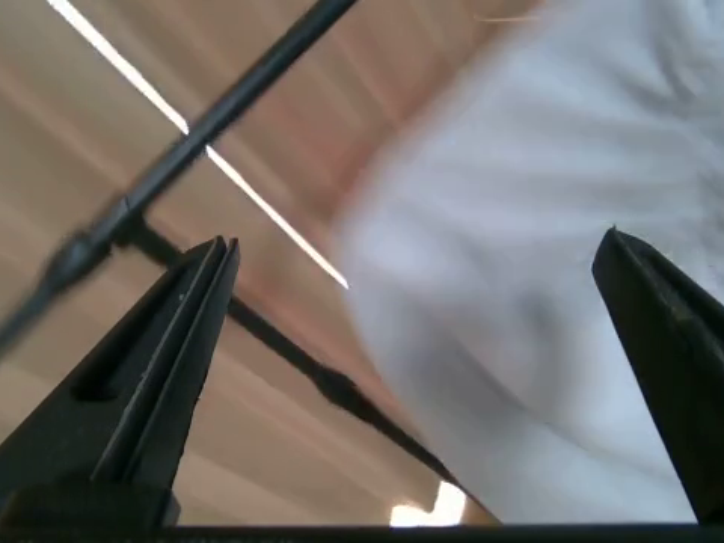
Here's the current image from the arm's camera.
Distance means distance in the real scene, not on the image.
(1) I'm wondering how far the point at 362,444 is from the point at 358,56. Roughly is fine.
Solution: 77 centimetres.
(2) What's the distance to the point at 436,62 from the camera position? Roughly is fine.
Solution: 78 centimetres.
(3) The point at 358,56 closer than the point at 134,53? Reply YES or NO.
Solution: NO.
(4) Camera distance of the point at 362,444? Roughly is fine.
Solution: 106 centimetres.
